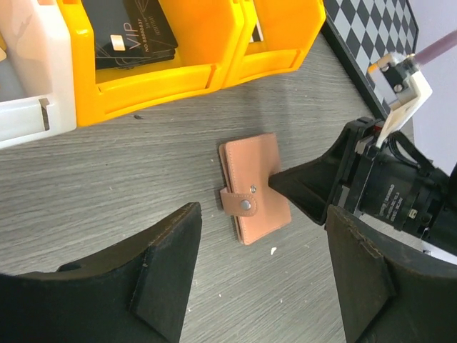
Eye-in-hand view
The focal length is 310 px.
[INFO] the white plastic bin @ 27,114 left or right of hand: Left
[INFO] finger-to-black VIP card @ 135,39 gap: 17.7 centimeters
[INFO] the white plastic bin approach depth from the fingertips: 4.3 centimeters
